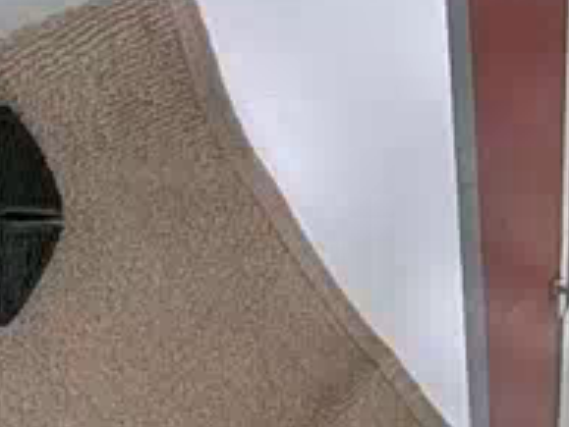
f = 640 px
[request] What distance is the point at (414, 4) from the camera at?
[reply] 12.6 in.
[request] depth of the point at (308, 39)
[reply] 10.7 in.
[request] Between the point at (414, 4) and the point at (476, 216), what's the distance?
[reply] 82.8 in.
[request] What's the range from the camera to the point at (434, 4)?
[reply] 13.1 in.
[request] Given the point at (549, 346) and the point at (322, 45), return the one farther from the camera.
[reply] The point at (549, 346).
